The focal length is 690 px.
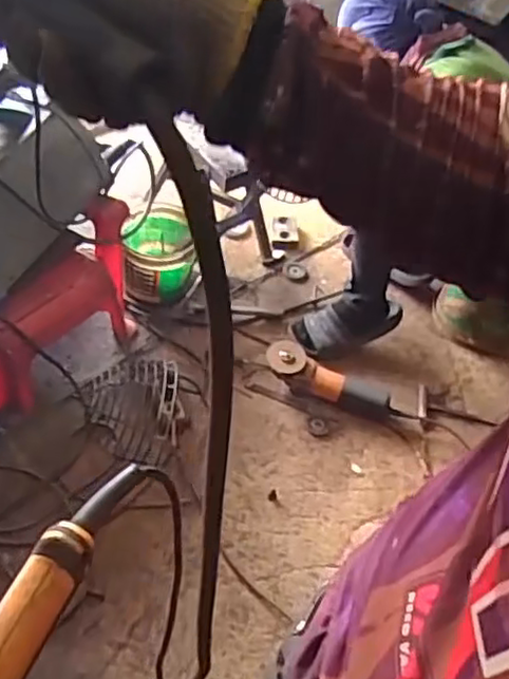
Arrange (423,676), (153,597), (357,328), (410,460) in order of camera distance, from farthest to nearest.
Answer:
1. (357,328)
2. (410,460)
3. (153,597)
4. (423,676)

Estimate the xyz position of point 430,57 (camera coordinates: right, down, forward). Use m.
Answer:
(0.328, -0.532, 1.266)

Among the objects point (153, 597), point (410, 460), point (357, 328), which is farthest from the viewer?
point (357, 328)

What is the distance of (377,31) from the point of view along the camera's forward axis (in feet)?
4.385

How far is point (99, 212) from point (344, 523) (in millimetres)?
819

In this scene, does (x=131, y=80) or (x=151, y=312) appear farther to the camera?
(x=151, y=312)

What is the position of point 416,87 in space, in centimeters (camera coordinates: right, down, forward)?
(8.2, -13.0, 34.6)

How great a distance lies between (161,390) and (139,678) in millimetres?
518

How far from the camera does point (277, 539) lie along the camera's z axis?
1379 millimetres

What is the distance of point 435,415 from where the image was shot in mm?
1567

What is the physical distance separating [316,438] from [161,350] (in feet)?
1.352

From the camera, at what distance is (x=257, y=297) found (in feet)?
5.749

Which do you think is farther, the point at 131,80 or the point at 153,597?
the point at 153,597

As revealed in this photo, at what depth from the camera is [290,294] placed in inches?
70.56

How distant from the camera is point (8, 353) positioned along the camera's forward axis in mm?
1373

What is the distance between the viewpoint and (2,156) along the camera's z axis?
1.212 m

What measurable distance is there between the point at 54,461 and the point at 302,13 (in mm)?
1309

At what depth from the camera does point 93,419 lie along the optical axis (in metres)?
1.467

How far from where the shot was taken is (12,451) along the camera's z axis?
144.0 centimetres

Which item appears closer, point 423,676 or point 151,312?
point 423,676

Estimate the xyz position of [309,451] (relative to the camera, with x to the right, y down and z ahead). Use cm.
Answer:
(11.2, 22.7, 150.9)

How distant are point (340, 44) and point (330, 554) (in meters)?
1.175

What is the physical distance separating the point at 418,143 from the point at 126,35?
0.153 m
